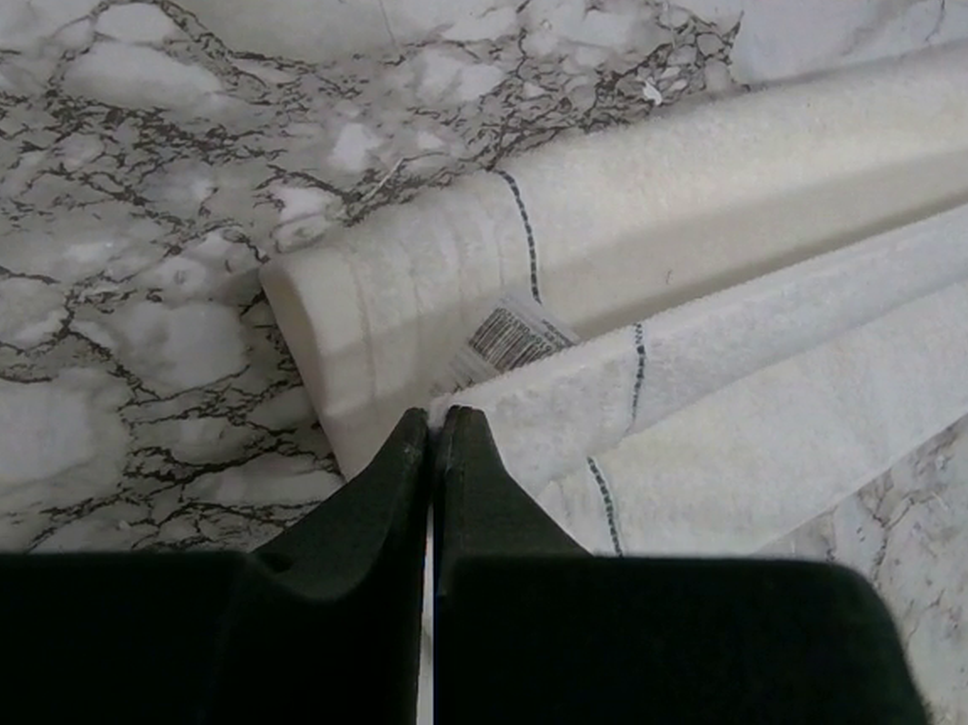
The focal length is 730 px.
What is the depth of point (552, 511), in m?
0.23
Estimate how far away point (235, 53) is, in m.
0.19
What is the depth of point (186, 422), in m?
0.18
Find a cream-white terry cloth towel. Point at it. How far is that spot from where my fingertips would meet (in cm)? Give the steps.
Where the fingertips would meet: at (439, 425), depth ≈ 14.9 cm
Cream-white terry cloth towel: at (933, 169), depth ≈ 31.5 cm
Forward = object depth - fingertip depth = 31.5 - 14.9 = 16.6 cm
Right of the fingertips ≈ 20.7 cm
Down from the fingertips ≈ -9.0 cm
Straight-line distance = √(forward² + right² + down²) = √(16.6² + 20.7² + (-9.0)²) = 28.0 cm
